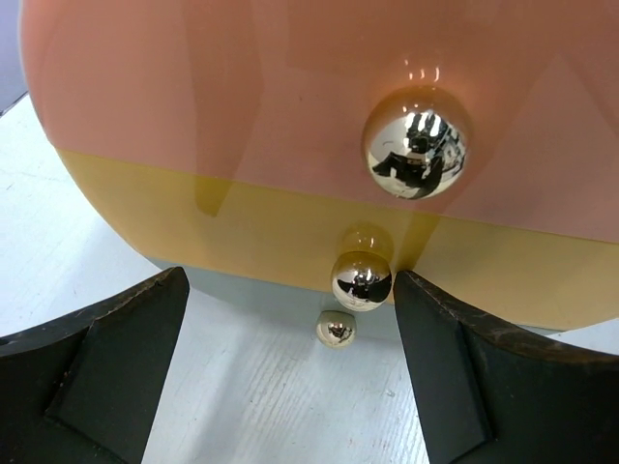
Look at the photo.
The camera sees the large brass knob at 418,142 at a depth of 8cm.
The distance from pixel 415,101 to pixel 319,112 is 2cm.
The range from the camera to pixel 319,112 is 9cm.
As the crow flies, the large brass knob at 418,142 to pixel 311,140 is 3cm.
